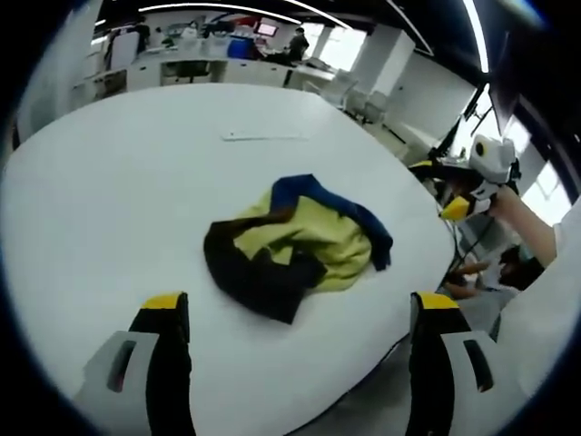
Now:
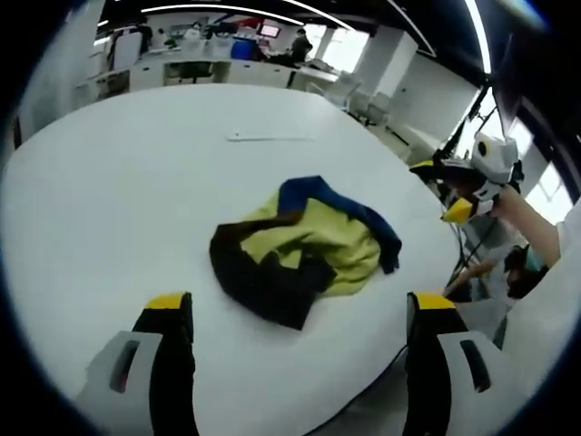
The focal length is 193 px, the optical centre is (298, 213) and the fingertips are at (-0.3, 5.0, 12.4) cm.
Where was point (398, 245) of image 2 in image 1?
[389, 242]
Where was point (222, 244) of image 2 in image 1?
[216, 241]
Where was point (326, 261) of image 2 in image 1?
[316, 257]
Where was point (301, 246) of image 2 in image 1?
[292, 243]
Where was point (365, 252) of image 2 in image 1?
[356, 249]
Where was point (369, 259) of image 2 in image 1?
[360, 256]
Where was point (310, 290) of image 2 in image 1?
[301, 286]
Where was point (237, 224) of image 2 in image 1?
[231, 222]
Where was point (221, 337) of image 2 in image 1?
[216, 333]
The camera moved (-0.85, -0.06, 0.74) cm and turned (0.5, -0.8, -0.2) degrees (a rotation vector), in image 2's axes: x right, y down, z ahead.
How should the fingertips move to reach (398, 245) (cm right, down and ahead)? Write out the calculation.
Match in image 1: (389, 242)
Lens distortion: too large to triangulate
Depth: about 29.4 cm
Right of the camera: about 17.0 cm
Down from the camera: about 5.4 cm
Offset = (right, down, depth) - fingertips = (17.0, 5.4, 29.4) - (-0.3, 5.0, 12.4) = (17.3, 0.4, 17.0) cm
Between the fingers? no
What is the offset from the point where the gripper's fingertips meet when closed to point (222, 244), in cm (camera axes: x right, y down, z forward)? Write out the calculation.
Match in image 1: (216, 241)
Lens distortion: small
Without the rotation = (216, 241) rotated by (-0.5, 0.8, 0.2) degrees = (219, 242)
Shift in x = 219 - 222 = -3 px, too small to triangulate
Depth: about 24.1 cm
Right of the camera: about -10.1 cm
Down from the camera: about 4.1 cm
Offset = (right, down, depth) - fingertips = (-10.1, 4.1, 24.1) - (-0.3, 5.0, 12.4) = (-9.8, -0.9, 11.7) cm
Between the fingers? no
